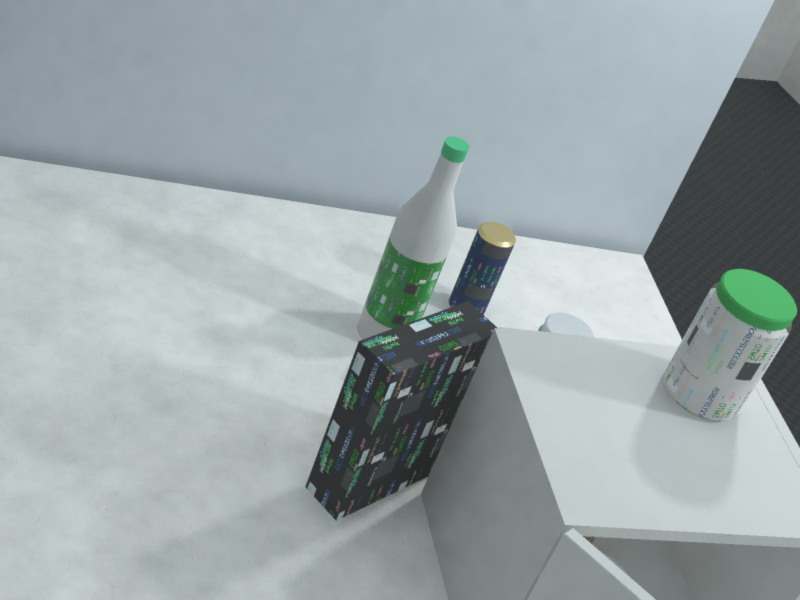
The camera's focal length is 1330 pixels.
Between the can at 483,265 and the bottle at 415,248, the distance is 0.2 m.
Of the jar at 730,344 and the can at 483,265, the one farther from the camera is the can.
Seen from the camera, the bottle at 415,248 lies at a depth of 1.6 m.
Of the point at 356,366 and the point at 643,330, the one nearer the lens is the point at 356,366.
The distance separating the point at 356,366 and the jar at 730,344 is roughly 0.4 m.
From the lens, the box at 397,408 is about 1.4 m away.
